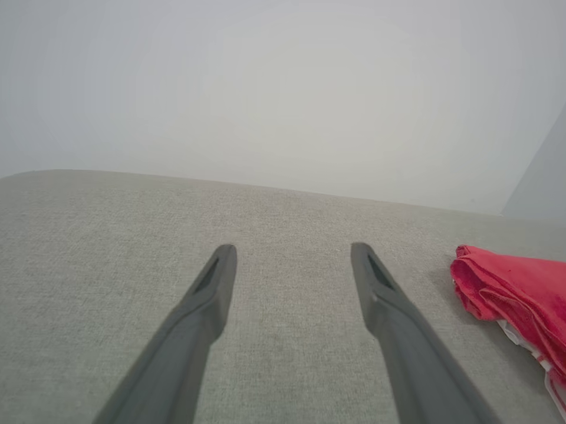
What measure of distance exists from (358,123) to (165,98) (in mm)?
376

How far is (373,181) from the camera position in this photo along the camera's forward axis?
65.2 cm

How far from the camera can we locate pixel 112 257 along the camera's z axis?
0.270 meters

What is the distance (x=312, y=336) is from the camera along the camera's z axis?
21.9 cm

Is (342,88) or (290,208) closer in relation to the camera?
(290,208)

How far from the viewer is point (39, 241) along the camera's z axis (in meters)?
0.283

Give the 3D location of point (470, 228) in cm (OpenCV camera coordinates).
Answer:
(28.1, 2.4, 41.2)

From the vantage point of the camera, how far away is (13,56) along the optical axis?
0.481 m

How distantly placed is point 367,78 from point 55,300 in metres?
0.557

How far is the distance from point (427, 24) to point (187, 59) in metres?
0.430

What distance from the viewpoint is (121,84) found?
516 millimetres

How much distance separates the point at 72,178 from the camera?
0.413 meters

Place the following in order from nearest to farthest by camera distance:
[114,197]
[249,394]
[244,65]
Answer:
[249,394] < [114,197] < [244,65]

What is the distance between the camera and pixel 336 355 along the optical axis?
20.8 centimetres

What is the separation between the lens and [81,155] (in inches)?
22.76

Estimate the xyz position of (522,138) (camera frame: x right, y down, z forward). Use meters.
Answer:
(0.564, -0.173, 0.628)

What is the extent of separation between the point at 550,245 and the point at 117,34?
76.9 cm

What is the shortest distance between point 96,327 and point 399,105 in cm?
59.4

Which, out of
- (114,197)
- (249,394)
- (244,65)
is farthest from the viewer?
(244,65)

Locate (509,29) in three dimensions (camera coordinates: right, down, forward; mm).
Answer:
(428, -346, 491)

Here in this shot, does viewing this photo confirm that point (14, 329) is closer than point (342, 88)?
Yes

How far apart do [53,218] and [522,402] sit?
0.458 metres
